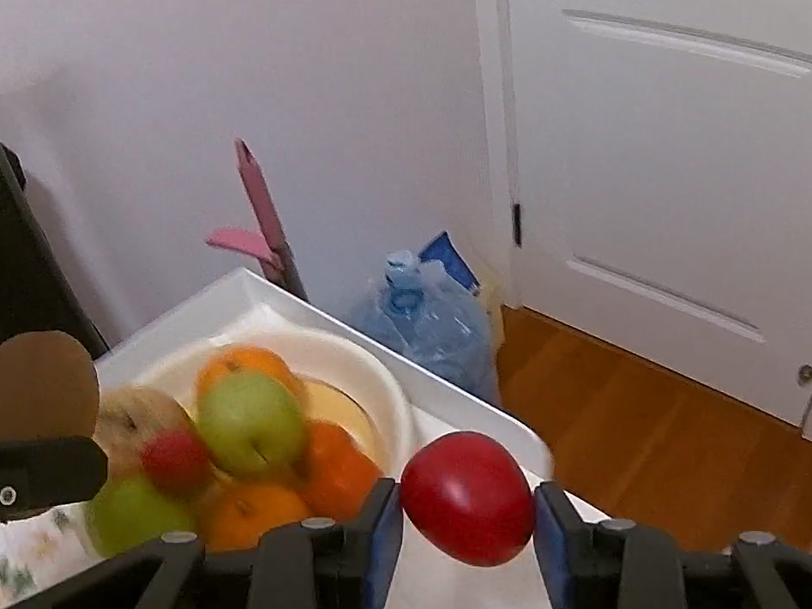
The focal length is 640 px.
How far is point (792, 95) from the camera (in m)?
0.89
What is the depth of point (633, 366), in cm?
147.0
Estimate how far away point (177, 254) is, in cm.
90.6
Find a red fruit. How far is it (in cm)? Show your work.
Position in the image: (466, 497)
Opposite edges: (421, 449), (521, 549)
Apparent span = sqrt((521 - 421)**2 + (549 - 449)**2) = 141 px
Actual span ~ 3.1 cm
Depth = focal length * actual span / apparent span = 640 * 3.1 / 141 = 14.1 cm
